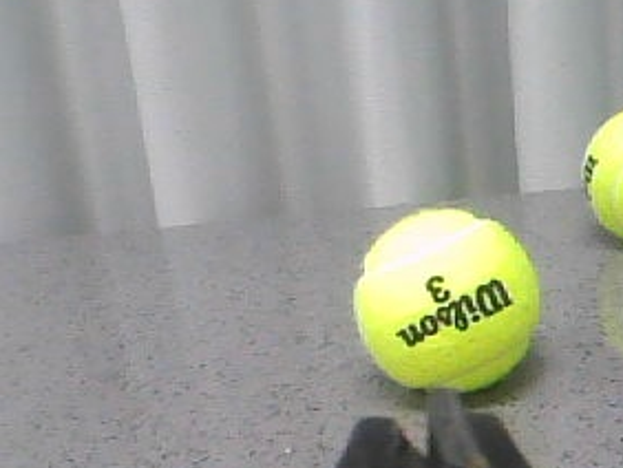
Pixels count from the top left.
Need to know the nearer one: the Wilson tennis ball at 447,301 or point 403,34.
Wilson tennis ball at 447,301
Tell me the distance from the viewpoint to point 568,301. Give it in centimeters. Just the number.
47.2
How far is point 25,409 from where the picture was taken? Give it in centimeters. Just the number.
44.4
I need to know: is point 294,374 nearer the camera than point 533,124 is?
Yep.
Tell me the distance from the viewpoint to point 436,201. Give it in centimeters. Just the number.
67.9
